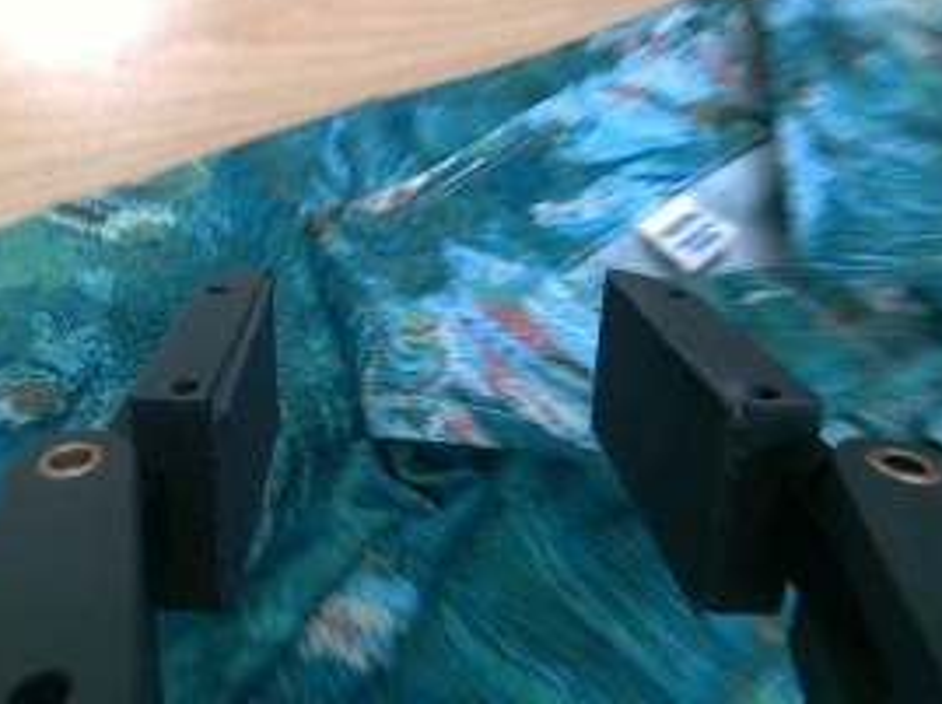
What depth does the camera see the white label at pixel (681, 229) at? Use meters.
About 0.157 m.
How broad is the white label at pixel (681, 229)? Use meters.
About 0.016 m.
